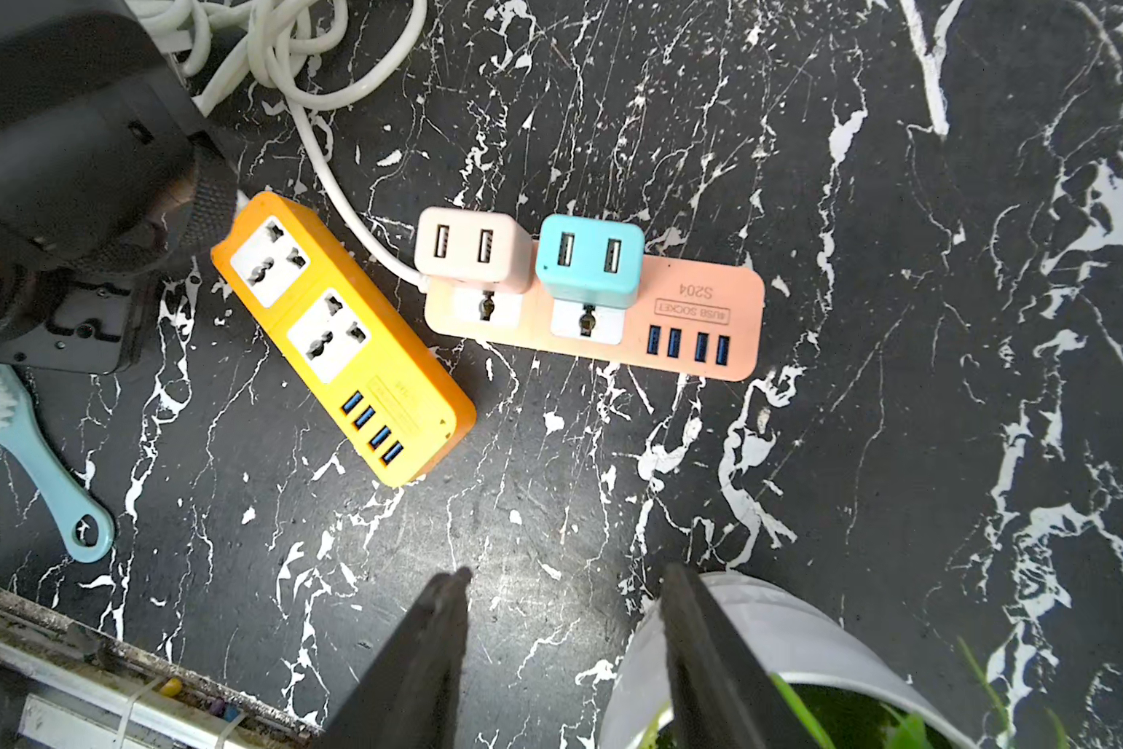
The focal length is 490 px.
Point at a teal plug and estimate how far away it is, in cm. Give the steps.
Location: (588, 252)
Edges: (536, 254), (641, 269)
Span in the image = √((641 − 536)² + (269 − 254)²) = 106 px
True span ≈ 4.0 cm
Depth = focal length × true span / span in the image = 490 × 4.0 / 106 = 18.5 cm
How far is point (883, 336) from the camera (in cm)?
24.4
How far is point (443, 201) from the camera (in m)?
0.277
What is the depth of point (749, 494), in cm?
24.7
